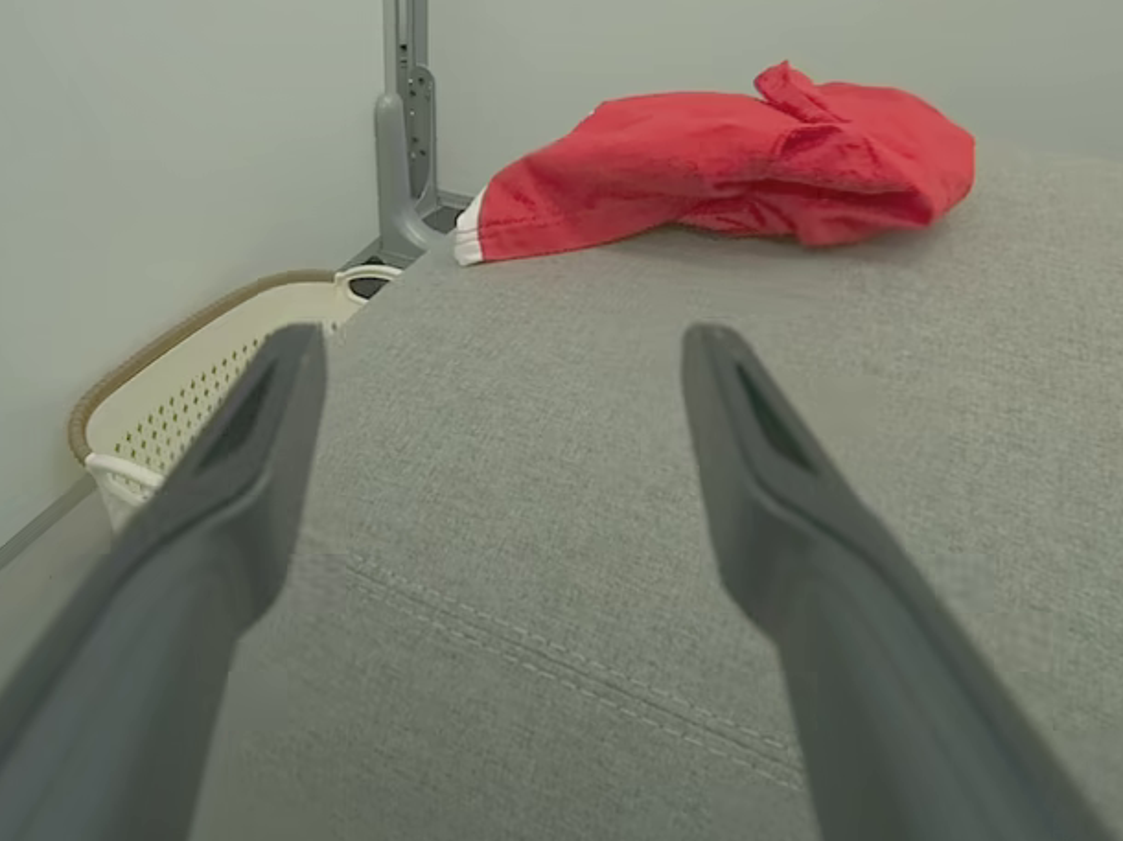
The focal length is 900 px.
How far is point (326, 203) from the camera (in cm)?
94.2
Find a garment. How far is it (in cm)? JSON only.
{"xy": [739, 168], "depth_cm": 38.5}
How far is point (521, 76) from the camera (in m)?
1.06
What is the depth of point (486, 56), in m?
1.07
